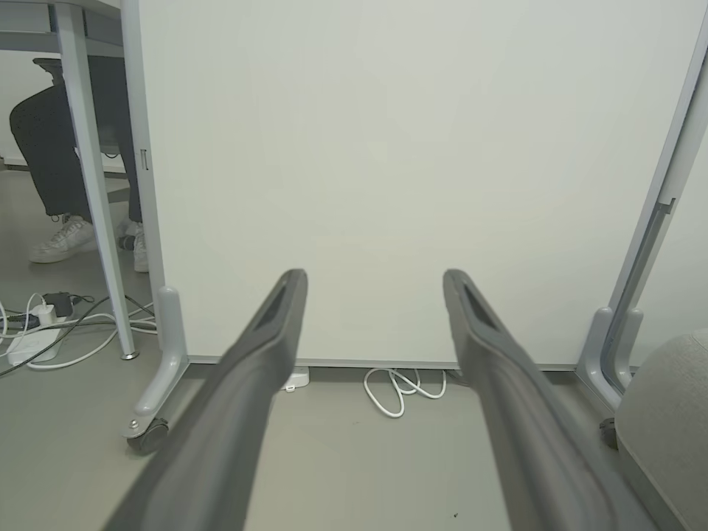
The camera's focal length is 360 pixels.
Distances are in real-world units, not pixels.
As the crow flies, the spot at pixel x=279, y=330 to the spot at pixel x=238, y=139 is 64.7 centimetres.
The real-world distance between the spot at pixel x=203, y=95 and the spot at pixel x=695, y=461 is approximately 93.5 centimetres.
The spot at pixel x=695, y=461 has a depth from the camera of 44.8 centimetres.
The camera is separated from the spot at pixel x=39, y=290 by 127.1 centimetres.
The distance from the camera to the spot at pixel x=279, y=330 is 8.3 centimetres.
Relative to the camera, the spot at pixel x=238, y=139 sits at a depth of 65.4 centimetres.
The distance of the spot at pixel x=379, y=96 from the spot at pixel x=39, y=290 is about 133.1 centimetres.
